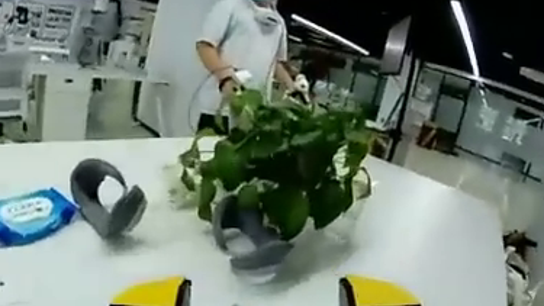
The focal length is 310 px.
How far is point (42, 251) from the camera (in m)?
0.36
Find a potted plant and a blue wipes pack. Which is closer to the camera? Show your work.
Potted plant: at (285, 167), depth ≈ 52.5 cm
Blue wipes pack: at (21, 221), depth ≈ 36.8 cm
Compare the depths: 36.8 < 52.5
Answer: blue wipes pack
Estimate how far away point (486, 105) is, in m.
5.32
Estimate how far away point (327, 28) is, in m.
5.66
